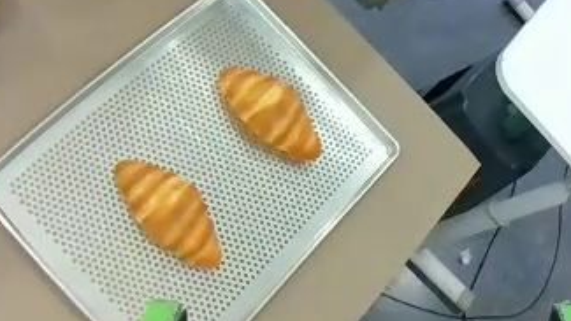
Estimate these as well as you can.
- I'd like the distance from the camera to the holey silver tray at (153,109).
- 688 mm
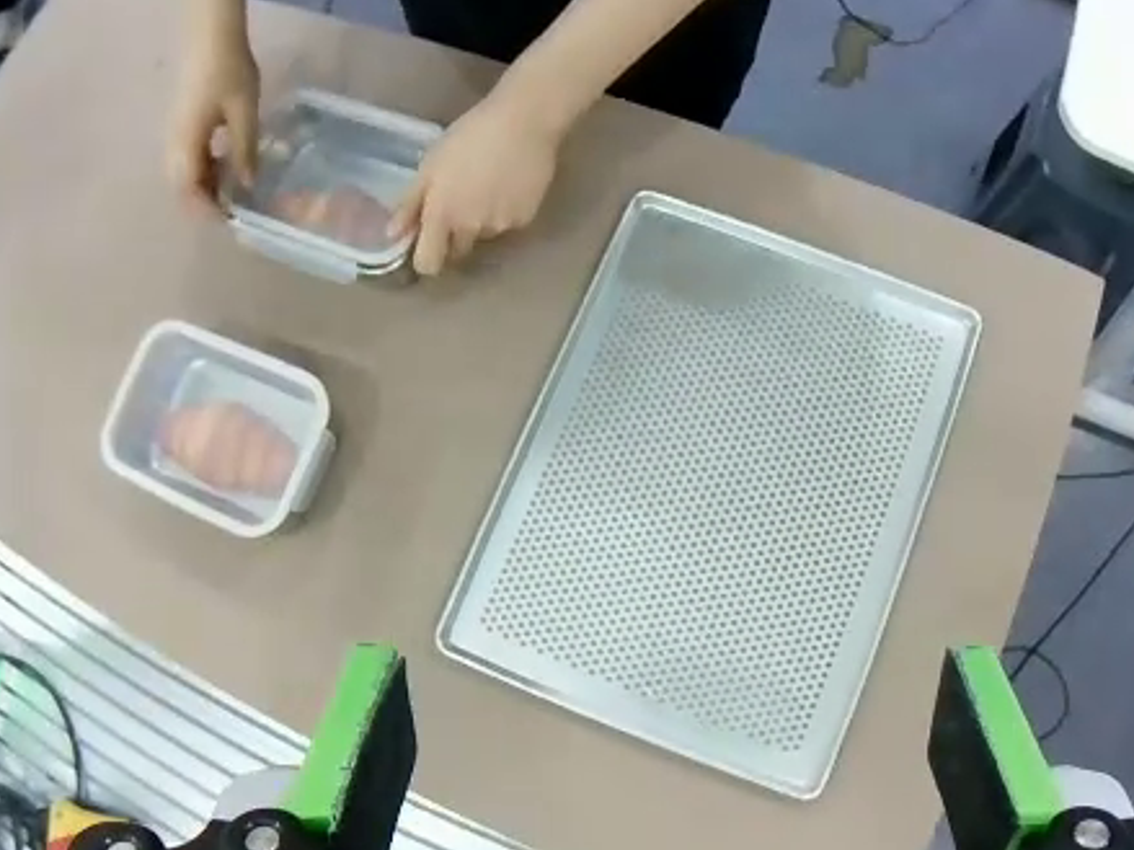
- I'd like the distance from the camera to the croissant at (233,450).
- 708 mm
